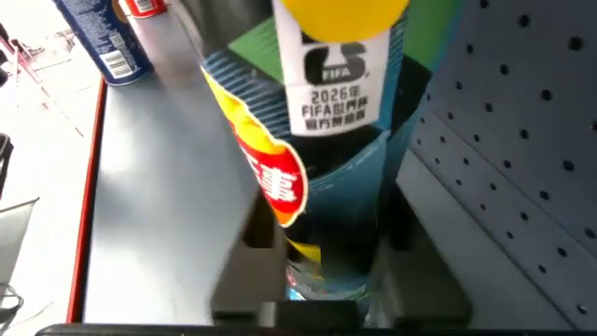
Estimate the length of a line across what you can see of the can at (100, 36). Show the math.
True size ~ 6.3 cm
Edges: (84, 47), (127, 19)
Size in pixels = sqrt((127 - 84)**2 + (47 - 19)**2) = 51 px
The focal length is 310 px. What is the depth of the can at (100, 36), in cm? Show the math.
Distance from the camera = focal length * true size / size in pixels = 310 * 6.3 / 51 = 38.3 cm
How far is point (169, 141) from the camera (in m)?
0.339
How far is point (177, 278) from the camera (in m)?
0.234
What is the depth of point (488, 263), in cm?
21.2
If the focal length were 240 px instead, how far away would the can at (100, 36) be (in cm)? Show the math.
Distance from the camera = focal length * true size / size in pixels = 240 * 6.3 / 51 = 29.6 cm
